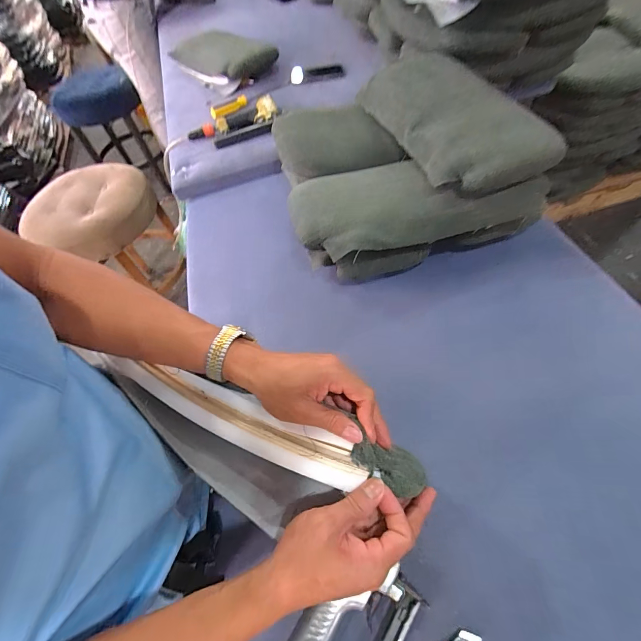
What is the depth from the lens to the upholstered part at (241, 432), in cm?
34.7
